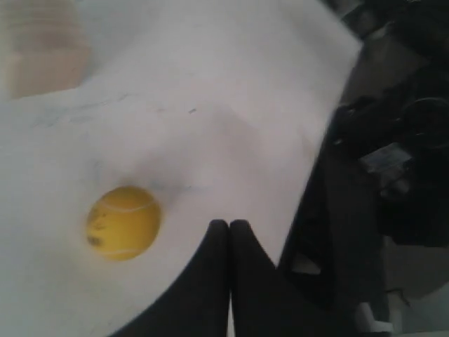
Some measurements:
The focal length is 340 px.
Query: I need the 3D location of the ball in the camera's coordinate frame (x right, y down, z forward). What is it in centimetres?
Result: -7.8, 5.4, 26.7
